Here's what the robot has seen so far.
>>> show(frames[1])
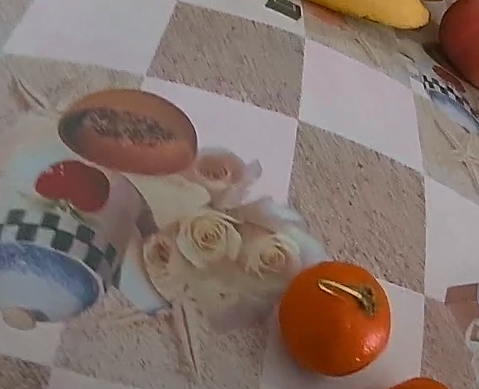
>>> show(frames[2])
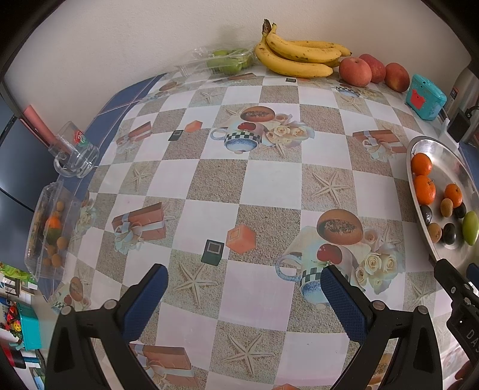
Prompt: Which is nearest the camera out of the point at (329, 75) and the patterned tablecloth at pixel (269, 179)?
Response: the patterned tablecloth at pixel (269, 179)

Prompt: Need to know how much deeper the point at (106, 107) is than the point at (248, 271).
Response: roughly 0.256 m

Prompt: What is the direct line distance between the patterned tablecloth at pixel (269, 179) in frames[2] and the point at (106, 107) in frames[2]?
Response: roughly 0.625 m

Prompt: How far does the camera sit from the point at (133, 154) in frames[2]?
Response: roughly 0.271 m

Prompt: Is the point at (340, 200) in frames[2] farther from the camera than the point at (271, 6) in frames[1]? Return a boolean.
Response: false

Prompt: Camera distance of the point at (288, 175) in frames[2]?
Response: roughly 0.205 m

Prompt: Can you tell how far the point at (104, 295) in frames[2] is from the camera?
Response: roughly 0.179 m

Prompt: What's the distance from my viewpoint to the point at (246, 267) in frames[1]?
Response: roughly 0.154 m

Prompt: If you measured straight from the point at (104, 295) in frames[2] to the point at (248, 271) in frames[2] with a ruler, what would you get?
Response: roughly 0.203 m

